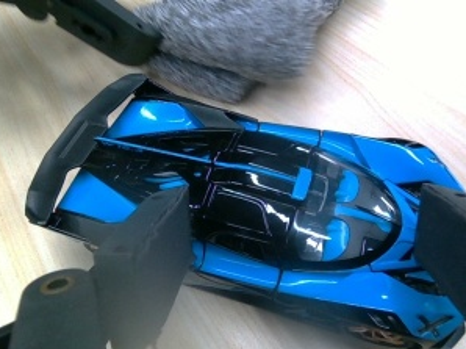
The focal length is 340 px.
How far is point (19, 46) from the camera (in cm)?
21.2
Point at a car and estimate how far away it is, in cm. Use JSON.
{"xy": [304, 193], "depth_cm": 10.1}
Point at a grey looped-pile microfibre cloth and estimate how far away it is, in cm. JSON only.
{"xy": [238, 43], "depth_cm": 14.9}
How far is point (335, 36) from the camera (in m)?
0.196
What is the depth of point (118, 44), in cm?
14.8
